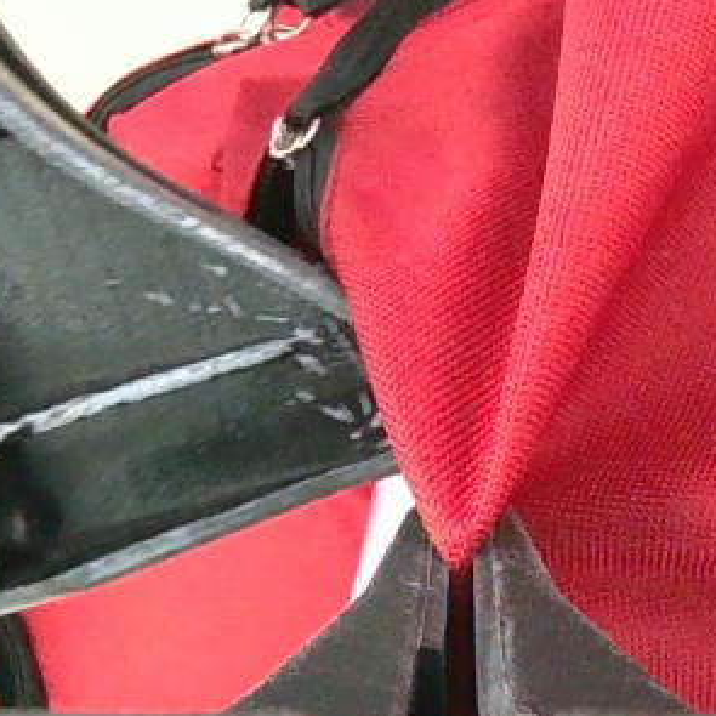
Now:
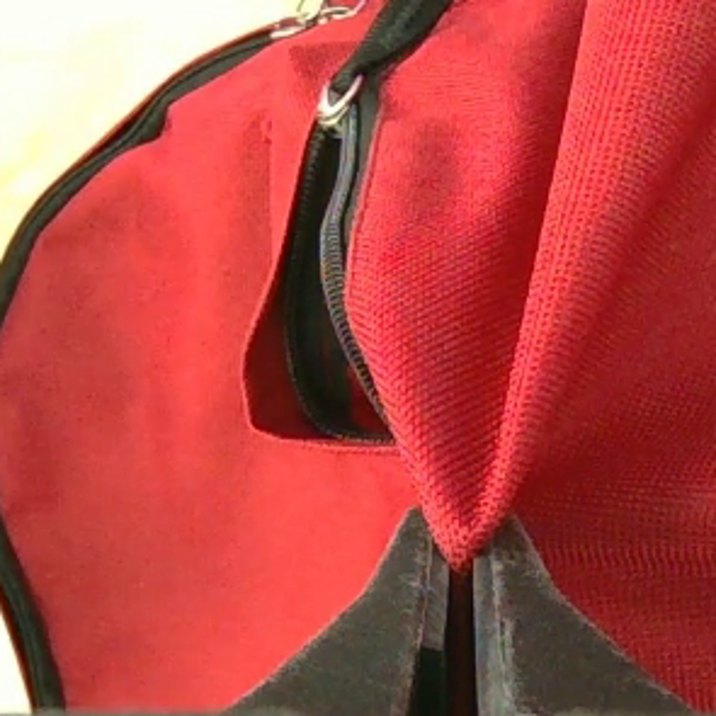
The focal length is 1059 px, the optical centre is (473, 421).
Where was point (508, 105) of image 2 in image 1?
[469, 139]
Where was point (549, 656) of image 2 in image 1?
on the gripper
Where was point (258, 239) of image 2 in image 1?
hidden
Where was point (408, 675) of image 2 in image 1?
on the gripper
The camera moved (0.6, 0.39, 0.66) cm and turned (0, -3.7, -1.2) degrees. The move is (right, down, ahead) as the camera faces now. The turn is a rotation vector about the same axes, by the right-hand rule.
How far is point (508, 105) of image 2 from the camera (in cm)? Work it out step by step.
In image 1: (469, 139)
Lens distortion: small
Without the rotation = (469, 139) rotated by (0, 3.7, 1.2) degrees = (543, 139)
Disparity in x = 543 - 508 = 35 px
Pixels from centre = 543 - 473 = 70 px
Depth = (focal length * move right - pixels from centre * move ahead) / disparity = (1059 * 0.6 - 70 * 0.66) / 35 = (635.4 - 46.2) / 35 = 589.2 / 35 = 16.8 cm
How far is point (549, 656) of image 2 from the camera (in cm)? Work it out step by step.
In image 1: it moves with the camera, so can't triangulate
Depth by eye ~ 9.1 cm
